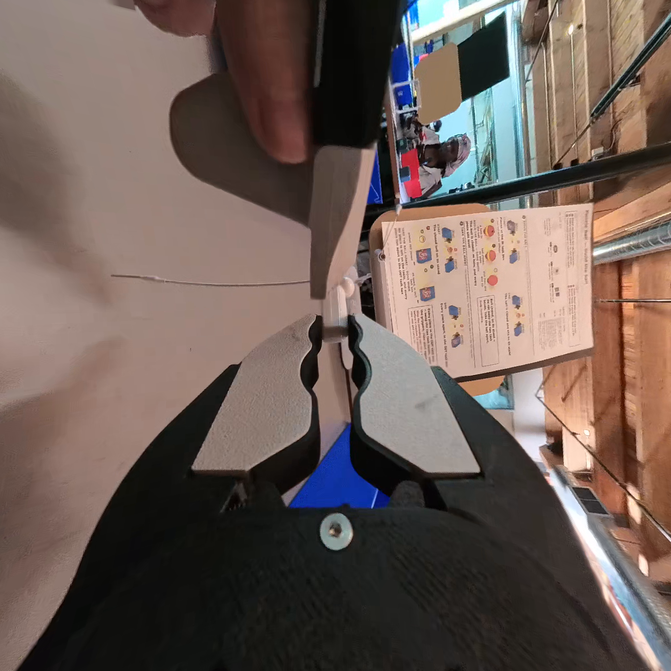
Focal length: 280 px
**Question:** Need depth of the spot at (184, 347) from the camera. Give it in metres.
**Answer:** 0.22

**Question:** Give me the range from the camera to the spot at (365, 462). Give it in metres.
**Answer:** 0.07

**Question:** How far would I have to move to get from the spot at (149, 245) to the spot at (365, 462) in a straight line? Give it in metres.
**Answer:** 0.21

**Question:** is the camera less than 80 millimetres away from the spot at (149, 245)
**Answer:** No

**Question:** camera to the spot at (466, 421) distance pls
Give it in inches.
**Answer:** 3

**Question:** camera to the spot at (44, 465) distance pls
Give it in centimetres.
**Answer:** 14

